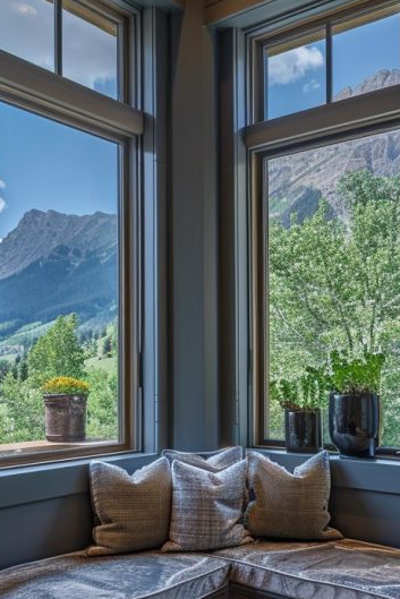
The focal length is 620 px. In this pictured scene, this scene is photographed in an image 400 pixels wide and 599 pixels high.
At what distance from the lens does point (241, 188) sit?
3.10 metres

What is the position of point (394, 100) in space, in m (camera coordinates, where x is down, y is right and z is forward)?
(-0.82, 0.81, 2.62)

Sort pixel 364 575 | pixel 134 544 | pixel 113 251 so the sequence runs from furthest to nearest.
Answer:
pixel 113 251 > pixel 134 544 > pixel 364 575

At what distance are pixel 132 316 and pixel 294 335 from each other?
0.77m

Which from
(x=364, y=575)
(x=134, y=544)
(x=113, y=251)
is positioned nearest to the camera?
(x=364, y=575)

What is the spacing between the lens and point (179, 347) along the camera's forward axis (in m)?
2.97

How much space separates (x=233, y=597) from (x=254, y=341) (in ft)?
4.02

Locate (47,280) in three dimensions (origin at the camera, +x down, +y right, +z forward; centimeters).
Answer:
(-7, -63, 266)

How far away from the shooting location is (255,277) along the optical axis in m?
3.06

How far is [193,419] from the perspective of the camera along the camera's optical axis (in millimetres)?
2875

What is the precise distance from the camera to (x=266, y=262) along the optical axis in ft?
10.0

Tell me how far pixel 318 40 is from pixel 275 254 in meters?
0.99

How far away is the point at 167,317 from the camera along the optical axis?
3.01 m

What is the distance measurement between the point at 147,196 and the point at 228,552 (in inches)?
65.5

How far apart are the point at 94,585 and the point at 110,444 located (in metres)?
0.86

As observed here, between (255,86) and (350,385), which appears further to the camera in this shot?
(255,86)

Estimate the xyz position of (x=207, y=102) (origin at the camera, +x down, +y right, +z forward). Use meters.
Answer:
(-0.94, 0.04, 3.10)

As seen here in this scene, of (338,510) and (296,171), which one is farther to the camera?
(296,171)

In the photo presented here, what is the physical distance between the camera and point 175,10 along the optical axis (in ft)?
10.3

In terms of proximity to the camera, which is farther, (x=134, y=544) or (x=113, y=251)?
(x=113, y=251)

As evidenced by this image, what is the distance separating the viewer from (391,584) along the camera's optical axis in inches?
75.2

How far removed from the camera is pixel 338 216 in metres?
2.83

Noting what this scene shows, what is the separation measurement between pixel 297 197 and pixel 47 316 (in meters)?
1.27
